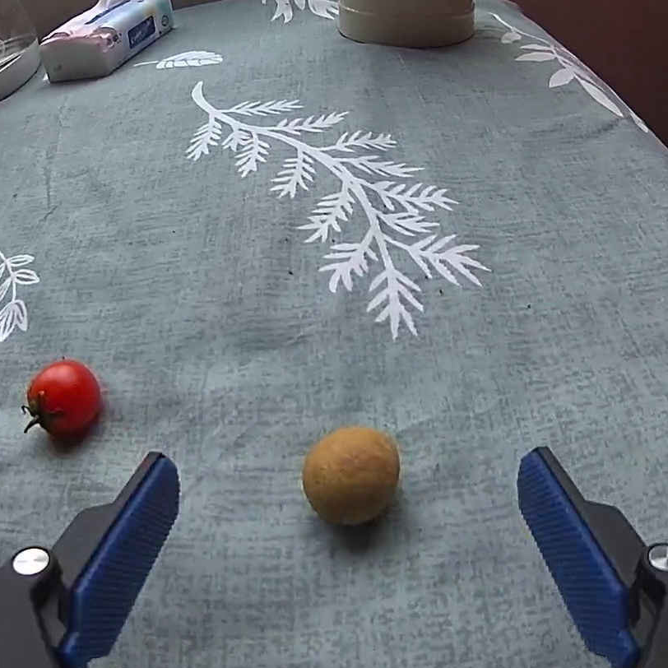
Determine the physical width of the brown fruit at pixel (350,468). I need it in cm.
2.6
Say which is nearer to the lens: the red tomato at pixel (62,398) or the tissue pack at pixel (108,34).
red tomato
